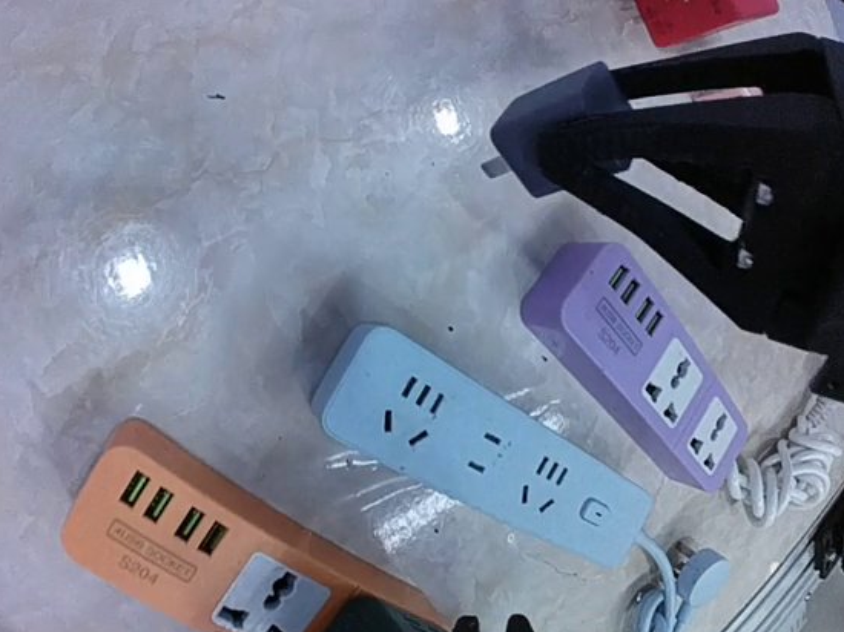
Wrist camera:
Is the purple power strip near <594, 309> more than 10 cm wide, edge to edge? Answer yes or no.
no
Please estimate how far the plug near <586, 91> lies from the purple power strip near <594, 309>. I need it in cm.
10.4 cm
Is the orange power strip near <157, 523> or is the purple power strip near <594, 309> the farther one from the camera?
the purple power strip
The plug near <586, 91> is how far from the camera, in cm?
13.7 cm
